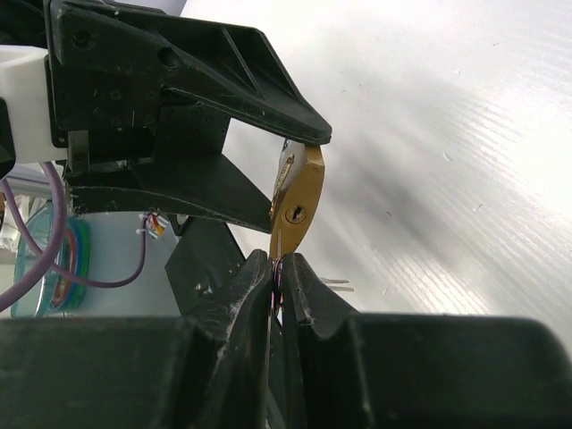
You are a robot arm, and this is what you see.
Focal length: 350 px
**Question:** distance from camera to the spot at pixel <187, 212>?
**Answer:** Roughly 203mm from the viewpoint.

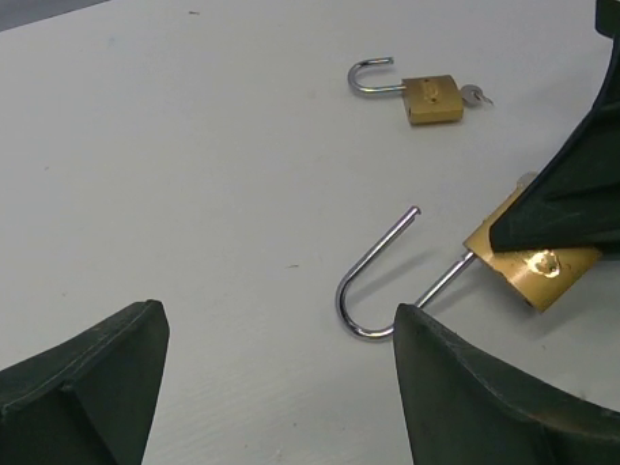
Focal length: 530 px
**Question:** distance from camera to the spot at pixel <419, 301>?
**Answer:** Roughly 323mm from the viewpoint.

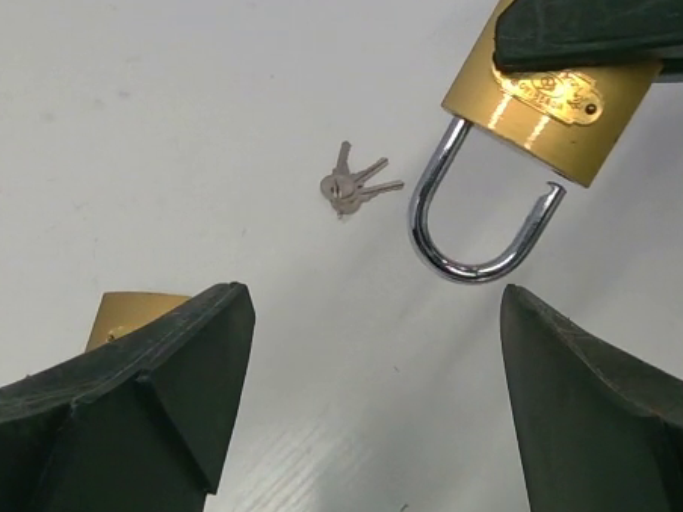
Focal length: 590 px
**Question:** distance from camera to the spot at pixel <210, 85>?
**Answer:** Roughly 385mm from the viewpoint.

